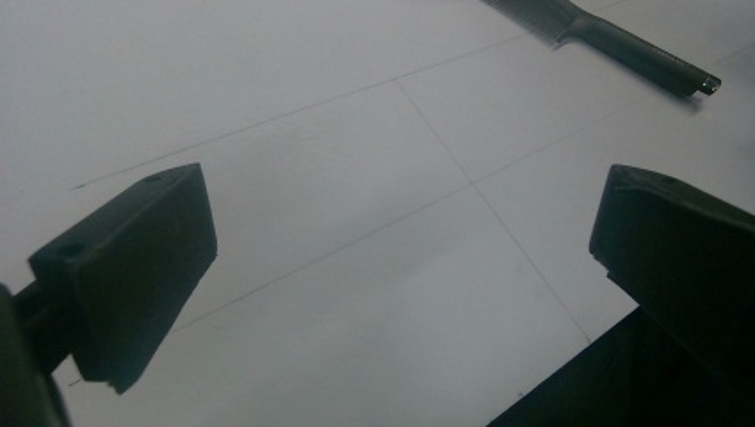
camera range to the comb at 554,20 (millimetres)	309
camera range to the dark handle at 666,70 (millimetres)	290
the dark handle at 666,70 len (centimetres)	11.1
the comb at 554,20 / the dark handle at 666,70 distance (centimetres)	9.2
